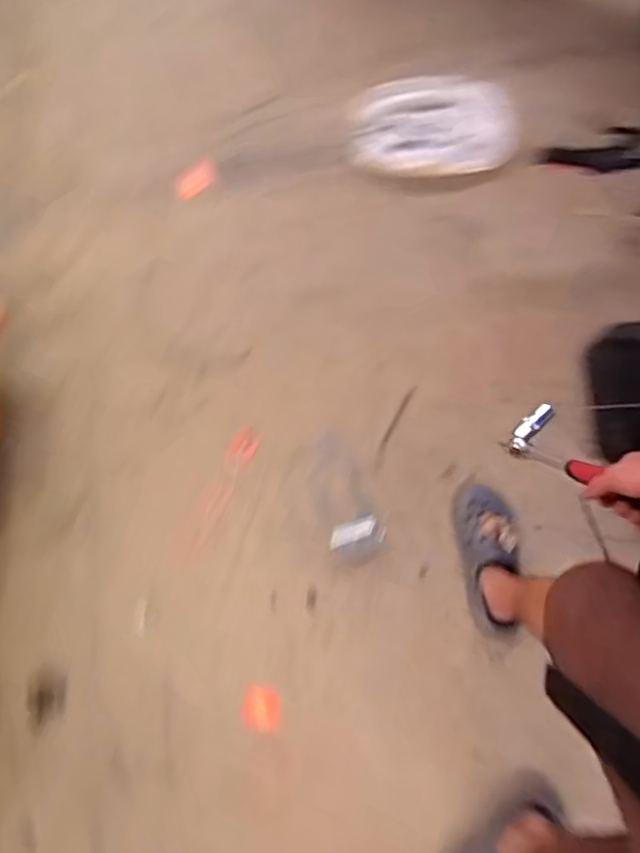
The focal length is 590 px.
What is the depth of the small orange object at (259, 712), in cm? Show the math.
Endpoints: (262, 685), (262, 734)
Actual size ≈ 9.4 cm
Size in pixels = 734 - 685 = 49 px
Distance from the camera = focal length · actual size / size in pixels = 590 · 9.4 / 49 = 113.2 cm
